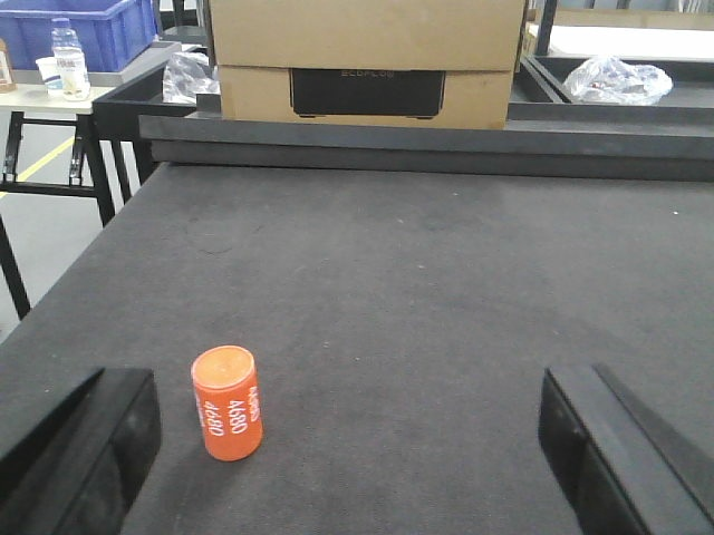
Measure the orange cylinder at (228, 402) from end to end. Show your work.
Physical size ≈ 8.7 cm
Edge pixels: (219, 346), (238, 458)
Apparent size = √((238 − 219)² + (458 − 346)²) = 114 px
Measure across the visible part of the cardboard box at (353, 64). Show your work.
Physical size ≈ 44.8 cm
Edge pixels: (219, 64), (513, 64)
Apparent size = 513 − 219 = 294 px
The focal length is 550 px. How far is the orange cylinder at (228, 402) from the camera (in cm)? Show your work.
Distance from the camera = focal length × physical size ÷ apparent size = 550 × 8.7 ÷ 114 = 42.0 cm
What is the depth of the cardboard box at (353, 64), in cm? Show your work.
Distance from the camera = focal length × physical size ÷ apparent size = 550 × 44.8 ÷ 294 = 83.8 cm
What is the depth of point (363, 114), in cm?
88.8
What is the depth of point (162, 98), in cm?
148.0
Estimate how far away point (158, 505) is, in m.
0.40
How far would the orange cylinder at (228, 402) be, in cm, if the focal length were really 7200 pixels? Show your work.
Distance from the camera = focal length × physical size ÷ apparent size = 7200 × 8.7 ÷ 114 = 549.5 cm
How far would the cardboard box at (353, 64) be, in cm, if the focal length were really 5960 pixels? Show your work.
Distance from the camera = focal length × physical size ÷ apparent size = 5960 × 44.8 ÷ 294 = 908.2 cm
